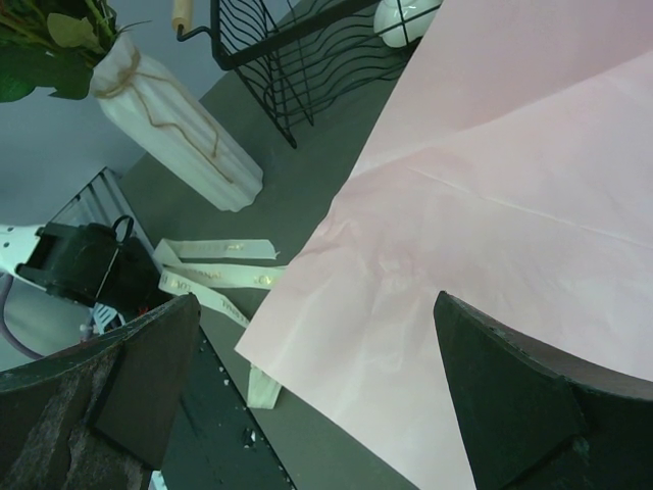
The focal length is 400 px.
Please report the distance between the lens and the pink paper near 497,189. Use m. Digits only.
0.405

What's the minimum gripper opening that fits around the vase near 139,94? Use m. Digits only.
0.077

I'd like the distance from the camera to the vase near 139,94. Use m. Digits only.
0.378

The vase near 139,94 length? Use m. Digits only.
0.231

